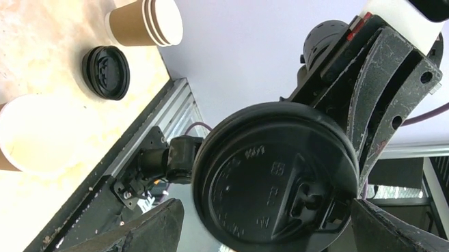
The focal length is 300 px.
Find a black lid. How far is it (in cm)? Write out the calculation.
Location: (106, 67)
Endpoints: (105, 46), (105, 98)
Span in the image = 98 - 46 = 52 px
True span ≈ 8.9 cm
Depth = focal length * true span / span in the image = 300 * 8.9 / 52 = 51.3 cm
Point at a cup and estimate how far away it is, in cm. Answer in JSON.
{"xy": [124, 20], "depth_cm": 52.7}
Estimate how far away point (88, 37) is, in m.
0.50
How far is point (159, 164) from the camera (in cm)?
58.2
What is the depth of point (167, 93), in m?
0.76
